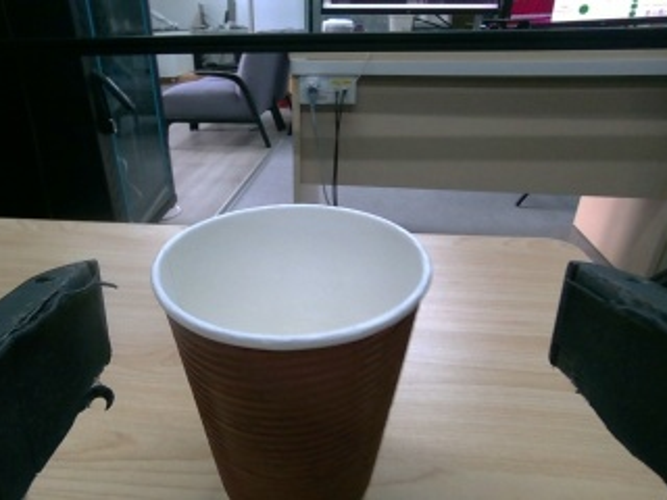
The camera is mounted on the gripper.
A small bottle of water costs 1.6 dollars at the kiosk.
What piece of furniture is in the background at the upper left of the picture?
A grey armchair
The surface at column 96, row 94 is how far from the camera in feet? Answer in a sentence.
The surface at column 96, row 94 is at a depth of 4.3 feet.
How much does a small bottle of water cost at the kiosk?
A small bottle of water costs 1.6 dollars.
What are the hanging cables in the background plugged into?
The cables are plugged into a power socket on the side of the desk.
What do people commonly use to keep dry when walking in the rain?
An umbrella
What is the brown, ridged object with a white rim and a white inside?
A paper cup
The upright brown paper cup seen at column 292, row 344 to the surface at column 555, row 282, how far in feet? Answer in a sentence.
As the crow flies, the upright brown paper cup seen at column 292, row 344 to the surface at column 555, row 282 is 1.0 feet.
